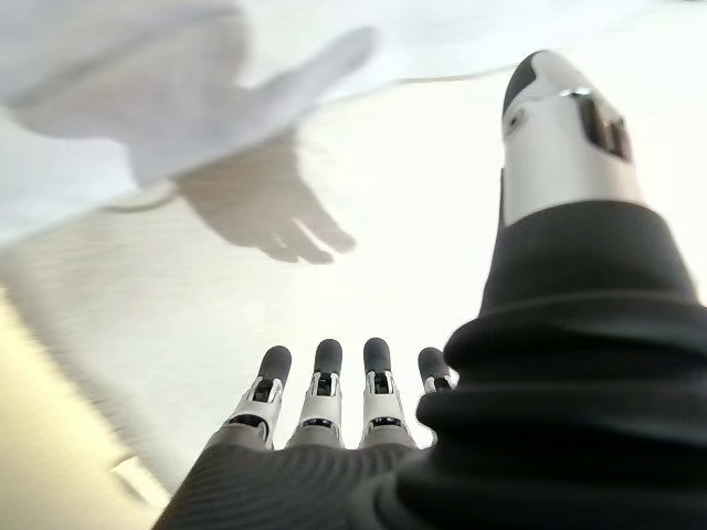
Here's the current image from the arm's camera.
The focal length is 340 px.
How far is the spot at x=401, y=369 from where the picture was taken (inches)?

Depth: 10.3 inches.

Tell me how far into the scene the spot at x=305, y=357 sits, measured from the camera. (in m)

Roughly 0.244 metres.

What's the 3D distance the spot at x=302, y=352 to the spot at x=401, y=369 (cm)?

Looks like 7.8 centimetres.

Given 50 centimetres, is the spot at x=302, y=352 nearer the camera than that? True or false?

true

